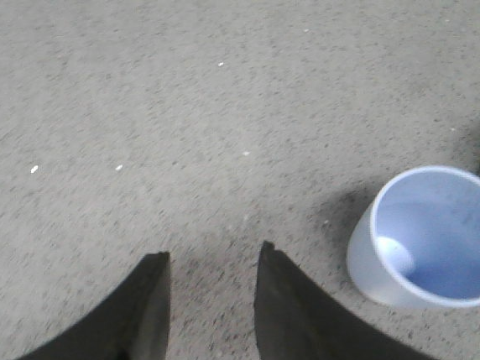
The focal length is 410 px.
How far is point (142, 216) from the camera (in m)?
0.342
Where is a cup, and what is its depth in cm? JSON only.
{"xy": [414, 247], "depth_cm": 30.7}
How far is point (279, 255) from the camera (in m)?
0.109
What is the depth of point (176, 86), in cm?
38.8
